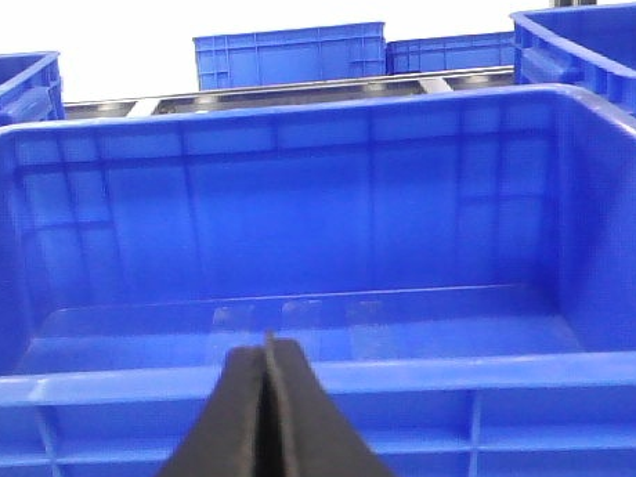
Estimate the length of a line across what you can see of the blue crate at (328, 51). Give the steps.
Actual size ≈ 42.2 cm
Edge pixels: (199, 64), (385, 48)
Apparent size = √((385 - 199)² + (64 - 48)²) = 187 px
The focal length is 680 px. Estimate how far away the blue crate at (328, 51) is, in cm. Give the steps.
Depth = focal length · actual size / apparent size = 680 · 42.2 / 187 = 153.5 cm
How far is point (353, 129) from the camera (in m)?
0.50
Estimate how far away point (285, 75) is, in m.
1.55
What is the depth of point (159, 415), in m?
0.22
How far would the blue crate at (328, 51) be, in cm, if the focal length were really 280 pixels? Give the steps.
Depth = focal length · actual size / apparent size = 280 · 42.2 / 187 = 63.2 cm
